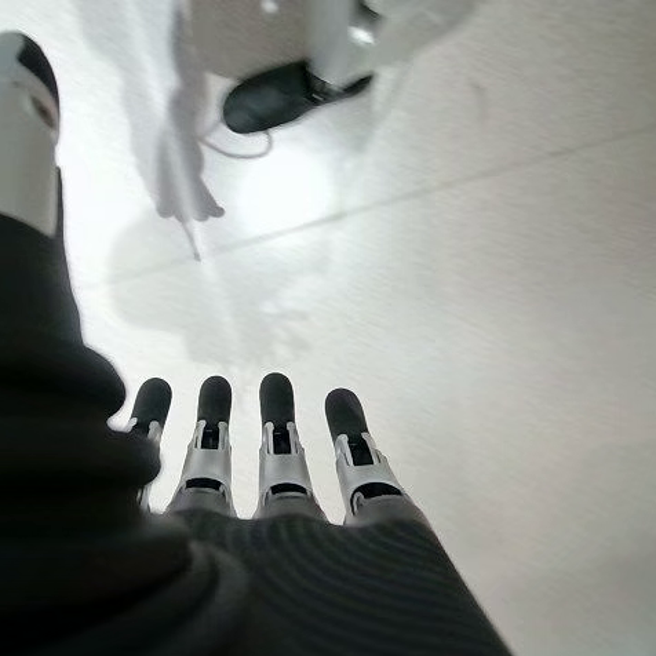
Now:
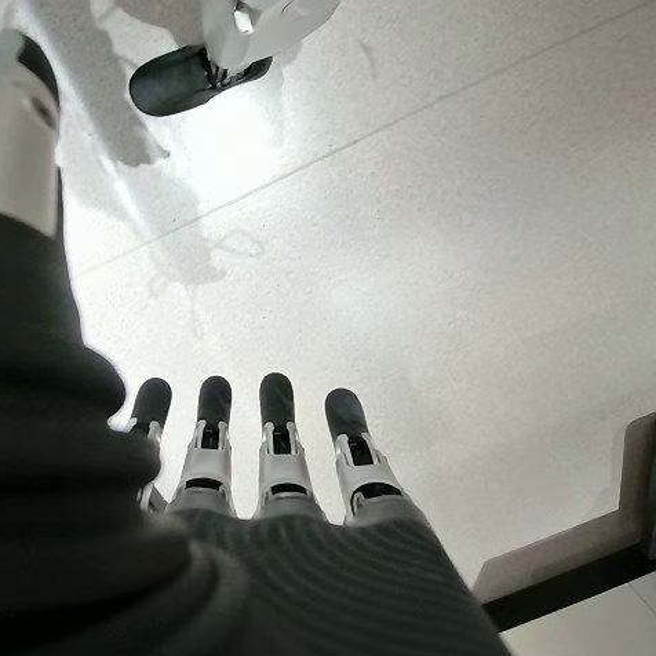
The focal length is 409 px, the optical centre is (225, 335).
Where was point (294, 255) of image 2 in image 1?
[356, 299]
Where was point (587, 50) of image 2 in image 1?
out of view
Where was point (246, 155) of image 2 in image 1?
[324, 179]
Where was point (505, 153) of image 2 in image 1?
[617, 227]
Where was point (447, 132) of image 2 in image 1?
[554, 193]
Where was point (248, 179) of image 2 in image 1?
[321, 206]
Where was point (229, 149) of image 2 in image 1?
[307, 170]
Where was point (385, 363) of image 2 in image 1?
[439, 443]
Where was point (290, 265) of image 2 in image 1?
[349, 309]
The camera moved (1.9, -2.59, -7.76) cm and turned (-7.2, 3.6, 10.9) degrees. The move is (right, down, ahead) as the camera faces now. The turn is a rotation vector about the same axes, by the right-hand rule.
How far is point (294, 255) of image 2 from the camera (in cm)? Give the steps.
Same point in image 1: (356, 299)
Lens distortion: small
With the camera's turn undone = (356, 299) rotated by (7.2, -3.6, -10.9) degrees = (317, 226)
Disparity in y = 226 - 255 = -29 px
Pixels from centre = 226 - 335 = -109 px
Depth = (focal length · move down - pixels from centre · move ahead) / disparity = (409 · (-2.59) - (-109) · (-7.76)) / (-29) = (-1059.31 - 845.84) / (-29) = -1905.15 / (-29) = 65.7 cm
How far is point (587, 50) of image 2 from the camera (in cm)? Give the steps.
Same point in image 1: out of view, so can't triangulate
Estimated depth ≈ 54.4 cm
